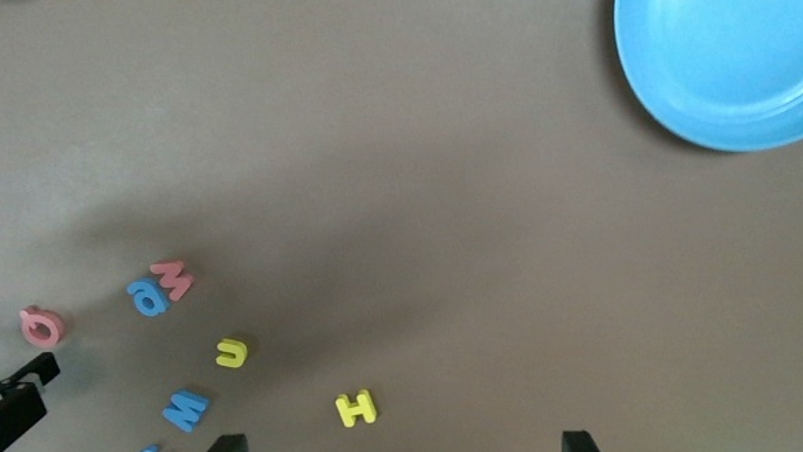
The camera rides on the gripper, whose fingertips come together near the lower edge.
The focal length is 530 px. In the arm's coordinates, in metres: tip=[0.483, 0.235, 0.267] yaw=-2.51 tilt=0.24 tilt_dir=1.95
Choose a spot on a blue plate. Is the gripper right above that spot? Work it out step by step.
Blue plate: at (747, 29)
Spot straight below the gripper: (444, 206)
Error right in the image ≈ 0.212 m
Error up in the image ≈ 0.127 m
Image right, in the arm's axes = (cos(yaw), sin(yaw)) = (cos(-2.51), sin(-2.51)) = (-0.807, -0.590)
Image up, in the arm's axes = (-sin(yaw), cos(yaw)) = (0.590, -0.807)
Move = error right × image right + error up × image up = 0.212 × (-0.807, -0.590) + 0.127 × (0.590, -0.807) = (-0.096, -0.228) m
Target = tip + move = (0.483, 0.235) + (-0.096, -0.228) = (0.387, 0.007) m
Length of the move = √((-0.096)² + (-0.228)²) = 0.247 m
Lined up (within 0.02 m)? 0.247 ≥ 0.02, so no
